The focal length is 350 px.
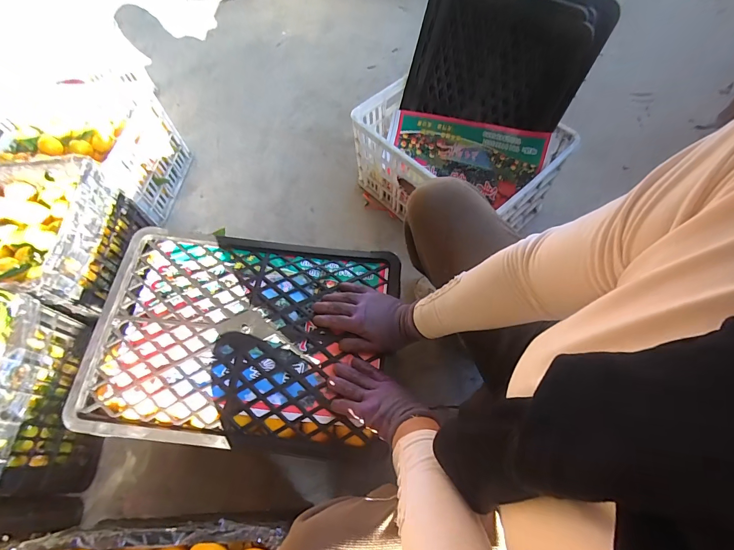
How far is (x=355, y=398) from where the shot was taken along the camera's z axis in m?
0.51

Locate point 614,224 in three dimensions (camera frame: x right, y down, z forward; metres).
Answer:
(0.179, -0.036, 0.256)

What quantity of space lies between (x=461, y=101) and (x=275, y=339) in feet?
2.42

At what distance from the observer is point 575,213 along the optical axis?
3.671 feet

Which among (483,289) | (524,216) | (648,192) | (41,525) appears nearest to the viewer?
(648,192)

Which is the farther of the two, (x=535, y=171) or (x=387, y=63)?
(x=387, y=63)

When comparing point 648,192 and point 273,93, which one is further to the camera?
point 273,93

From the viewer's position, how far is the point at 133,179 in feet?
3.29

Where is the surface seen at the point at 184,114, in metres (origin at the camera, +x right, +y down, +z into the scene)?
(-0.709, -0.626, 1.381)

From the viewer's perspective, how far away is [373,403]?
0.49m

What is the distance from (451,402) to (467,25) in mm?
876

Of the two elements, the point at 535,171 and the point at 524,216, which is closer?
the point at 535,171

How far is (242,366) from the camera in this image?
1.846 feet

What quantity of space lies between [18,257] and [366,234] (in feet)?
2.67

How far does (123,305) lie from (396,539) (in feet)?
1.84

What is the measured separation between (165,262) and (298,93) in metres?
1.04

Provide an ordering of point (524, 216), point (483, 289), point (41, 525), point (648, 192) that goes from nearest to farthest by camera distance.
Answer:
point (648, 192)
point (483, 289)
point (41, 525)
point (524, 216)

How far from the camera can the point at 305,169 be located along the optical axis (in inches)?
47.28

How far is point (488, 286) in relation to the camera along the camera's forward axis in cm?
42.3

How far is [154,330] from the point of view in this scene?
1.935 ft

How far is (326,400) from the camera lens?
0.54m

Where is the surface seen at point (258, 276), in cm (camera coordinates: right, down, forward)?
(-19.4, 0.3, 63.4)

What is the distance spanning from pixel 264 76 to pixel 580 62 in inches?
46.36
